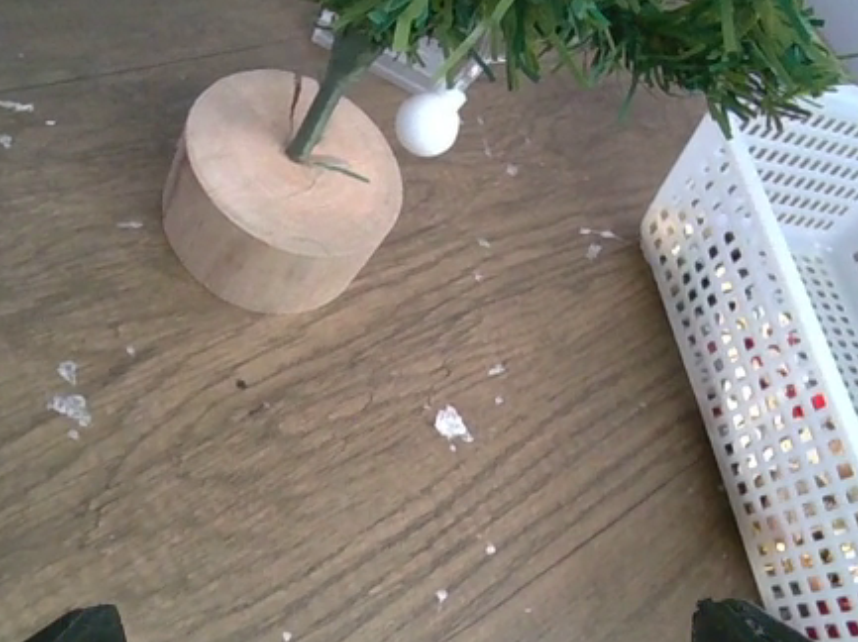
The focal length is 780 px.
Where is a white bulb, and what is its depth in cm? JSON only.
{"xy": [429, 121], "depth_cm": 18.7}
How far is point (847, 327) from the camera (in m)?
0.53
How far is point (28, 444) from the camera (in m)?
0.28
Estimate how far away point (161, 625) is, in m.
0.27
